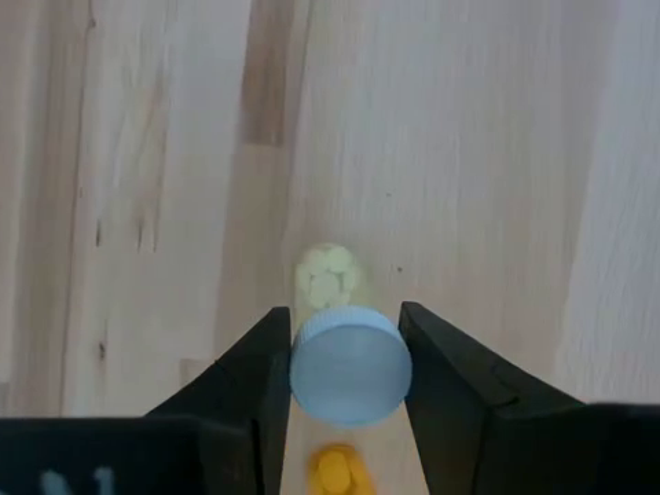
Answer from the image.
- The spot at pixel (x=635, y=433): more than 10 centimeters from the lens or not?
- No
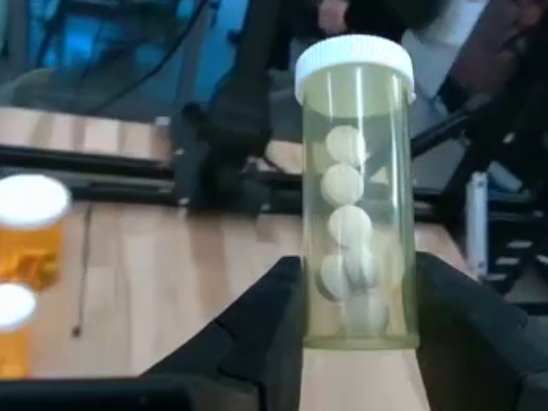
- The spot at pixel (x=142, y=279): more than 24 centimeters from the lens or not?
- Yes
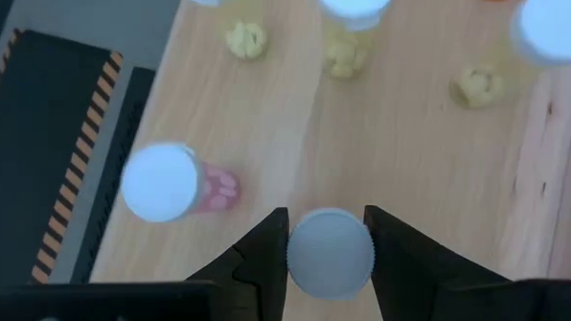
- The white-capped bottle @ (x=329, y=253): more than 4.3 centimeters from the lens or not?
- Yes
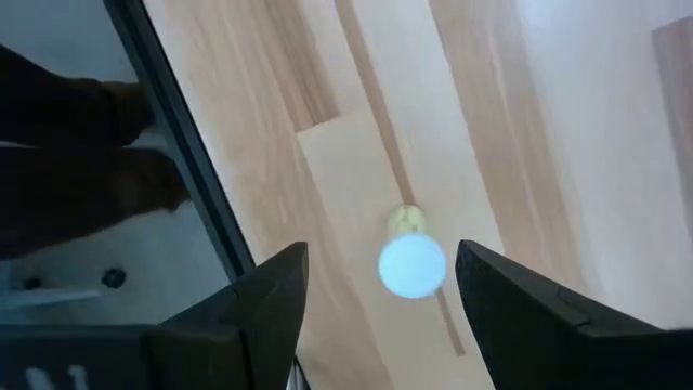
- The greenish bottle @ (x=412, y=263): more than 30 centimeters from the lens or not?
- No
